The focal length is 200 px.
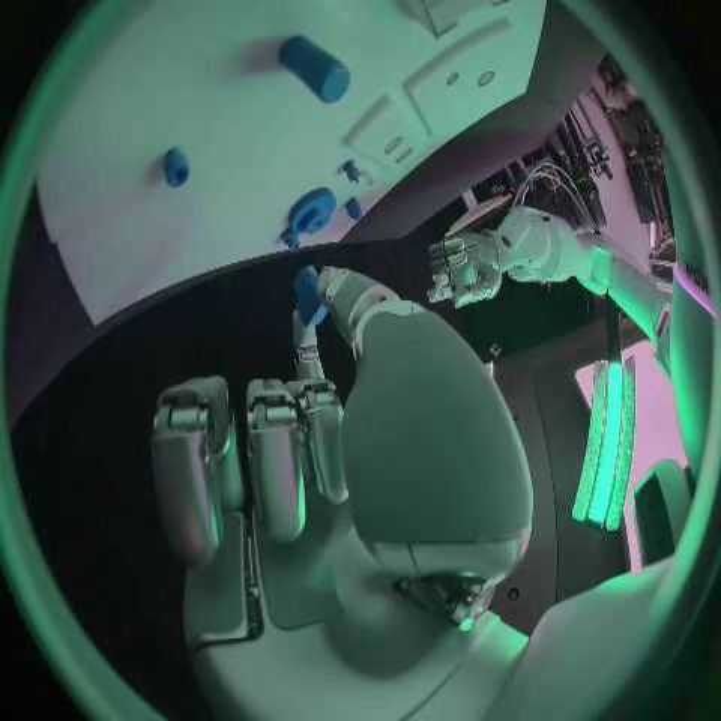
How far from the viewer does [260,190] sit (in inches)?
5.48

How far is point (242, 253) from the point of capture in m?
0.207

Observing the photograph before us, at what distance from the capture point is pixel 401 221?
499mm

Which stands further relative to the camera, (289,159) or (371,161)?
(371,161)

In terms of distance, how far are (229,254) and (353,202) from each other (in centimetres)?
17.2

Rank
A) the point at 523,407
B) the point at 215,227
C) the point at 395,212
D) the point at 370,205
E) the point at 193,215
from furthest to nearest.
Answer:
the point at 523,407, the point at 395,212, the point at 370,205, the point at 215,227, the point at 193,215

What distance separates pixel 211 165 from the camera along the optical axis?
8.5 centimetres

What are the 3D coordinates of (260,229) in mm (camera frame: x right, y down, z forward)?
(-103, -116, 191)

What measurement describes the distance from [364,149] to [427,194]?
311 mm

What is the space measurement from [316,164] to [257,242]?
0.345 feet

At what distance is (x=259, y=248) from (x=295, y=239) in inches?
1.85

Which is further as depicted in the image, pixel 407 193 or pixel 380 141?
pixel 407 193

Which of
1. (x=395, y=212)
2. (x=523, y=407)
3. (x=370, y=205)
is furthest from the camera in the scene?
(x=523, y=407)

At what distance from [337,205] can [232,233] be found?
0.145 m

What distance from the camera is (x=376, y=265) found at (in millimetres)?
1108

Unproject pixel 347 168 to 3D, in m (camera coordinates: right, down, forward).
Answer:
(-0.007, -0.161, 0.176)

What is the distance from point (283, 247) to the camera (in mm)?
260

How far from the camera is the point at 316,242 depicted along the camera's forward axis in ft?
1.043

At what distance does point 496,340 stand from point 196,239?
10.705 feet

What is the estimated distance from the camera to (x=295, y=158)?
12.9 centimetres

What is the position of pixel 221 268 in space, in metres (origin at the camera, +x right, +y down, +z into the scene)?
(-0.160, -0.089, 0.203)

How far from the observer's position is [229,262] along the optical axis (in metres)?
0.203

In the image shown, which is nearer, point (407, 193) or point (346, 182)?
point (346, 182)
